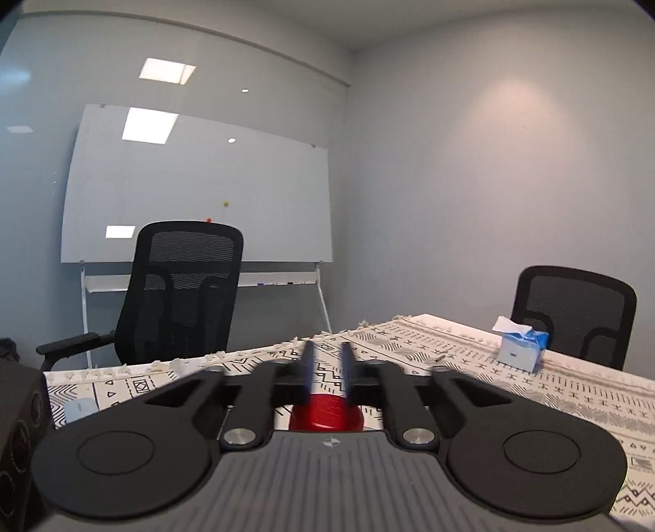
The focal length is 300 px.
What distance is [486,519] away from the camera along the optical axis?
33mm

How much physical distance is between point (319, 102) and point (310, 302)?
1.87 metres

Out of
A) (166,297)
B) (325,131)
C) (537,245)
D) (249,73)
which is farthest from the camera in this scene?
(325,131)

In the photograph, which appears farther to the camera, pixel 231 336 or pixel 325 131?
pixel 325 131

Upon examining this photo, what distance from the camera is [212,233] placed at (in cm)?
97.0

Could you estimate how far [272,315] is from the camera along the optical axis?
233.0 cm

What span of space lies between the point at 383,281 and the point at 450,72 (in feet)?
6.18

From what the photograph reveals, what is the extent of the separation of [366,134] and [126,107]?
2.03 meters

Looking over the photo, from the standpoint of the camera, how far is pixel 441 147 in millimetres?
2022

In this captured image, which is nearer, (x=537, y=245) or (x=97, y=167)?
(x=97, y=167)

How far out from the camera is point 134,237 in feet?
5.01

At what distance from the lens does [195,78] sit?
172.9 centimetres

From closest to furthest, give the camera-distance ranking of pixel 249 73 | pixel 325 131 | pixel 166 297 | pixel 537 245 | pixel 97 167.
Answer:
pixel 166 297 → pixel 97 167 → pixel 537 245 → pixel 249 73 → pixel 325 131

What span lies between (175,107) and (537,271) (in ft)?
7.57

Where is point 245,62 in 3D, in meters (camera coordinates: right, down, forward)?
(-0.673, -1.816, 1.969)

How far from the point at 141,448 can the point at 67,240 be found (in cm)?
188.2

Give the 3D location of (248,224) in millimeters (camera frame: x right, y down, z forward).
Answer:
(-548, -397, 2055)

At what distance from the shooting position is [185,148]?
1719 millimetres

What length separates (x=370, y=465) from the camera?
50 millimetres

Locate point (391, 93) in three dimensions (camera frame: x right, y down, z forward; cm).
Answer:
(59.0, -172.2, 235.3)

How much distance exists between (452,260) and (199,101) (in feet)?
7.06

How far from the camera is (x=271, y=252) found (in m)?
2.18

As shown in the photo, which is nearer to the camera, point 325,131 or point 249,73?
point 249,73
